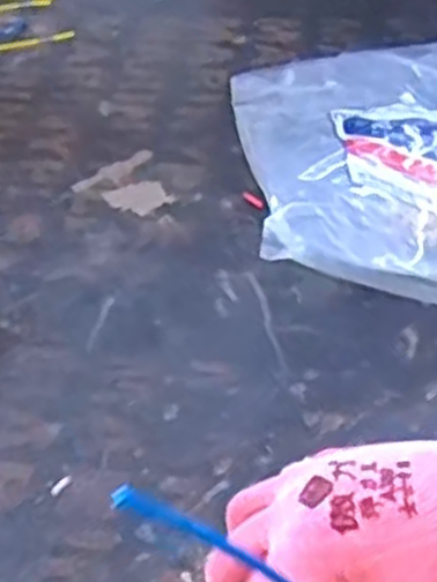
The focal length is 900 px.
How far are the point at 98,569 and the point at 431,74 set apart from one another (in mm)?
385

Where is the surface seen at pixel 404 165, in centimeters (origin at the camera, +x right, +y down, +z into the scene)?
(10.6, -7.1, 50.9)

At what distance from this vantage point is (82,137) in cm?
60.0

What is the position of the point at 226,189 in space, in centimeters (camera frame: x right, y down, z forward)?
(0.5, -6.3, 55.6)

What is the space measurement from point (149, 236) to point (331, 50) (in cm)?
21.2

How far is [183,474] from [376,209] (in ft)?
0.540

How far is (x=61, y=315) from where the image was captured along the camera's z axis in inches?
19.64

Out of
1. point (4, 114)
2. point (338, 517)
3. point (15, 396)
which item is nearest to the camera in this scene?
point (338, 517)

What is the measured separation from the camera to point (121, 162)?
0.582 meters

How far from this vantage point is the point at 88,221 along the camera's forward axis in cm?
54.6

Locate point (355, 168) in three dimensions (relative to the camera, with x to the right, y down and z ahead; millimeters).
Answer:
(75, -68, 490)

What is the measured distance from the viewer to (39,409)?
45.6 centimetres

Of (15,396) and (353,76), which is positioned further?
(353,76)

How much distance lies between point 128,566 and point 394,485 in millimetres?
155

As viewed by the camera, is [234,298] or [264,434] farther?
[234,298]

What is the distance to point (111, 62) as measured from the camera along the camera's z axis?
2.157 ft

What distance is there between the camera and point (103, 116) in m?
0.613

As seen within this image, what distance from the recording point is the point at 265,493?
1.098ft

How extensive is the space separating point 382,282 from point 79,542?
0.184m

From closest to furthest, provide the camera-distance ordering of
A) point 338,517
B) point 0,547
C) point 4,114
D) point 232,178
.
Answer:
point 338,517 → point 0,547 → point 232,178 → point 4,114

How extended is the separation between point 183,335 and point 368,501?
0.690ft

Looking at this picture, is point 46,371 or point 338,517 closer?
point 338,517

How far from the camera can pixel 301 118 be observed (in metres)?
0.580
